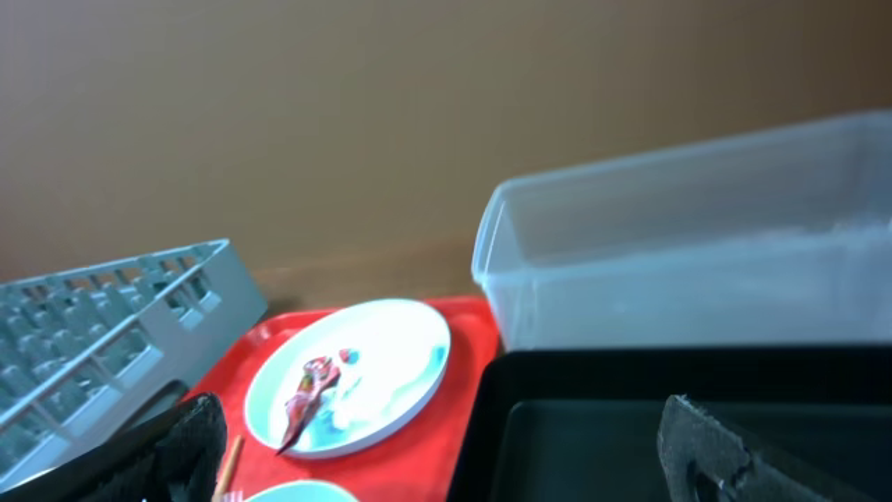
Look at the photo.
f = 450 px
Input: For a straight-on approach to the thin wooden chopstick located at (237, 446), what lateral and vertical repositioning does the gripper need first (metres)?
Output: left by 0.167 and down by 0.226
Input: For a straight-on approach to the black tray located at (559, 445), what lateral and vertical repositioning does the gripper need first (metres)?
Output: right by 0.075 and down by 0.164
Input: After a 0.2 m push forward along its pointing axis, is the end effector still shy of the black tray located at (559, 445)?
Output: no
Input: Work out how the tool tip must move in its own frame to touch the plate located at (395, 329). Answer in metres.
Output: left by 0.048, down by 0.183 and forward by 0.298
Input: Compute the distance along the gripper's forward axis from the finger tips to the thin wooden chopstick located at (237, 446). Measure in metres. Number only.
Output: 0.193
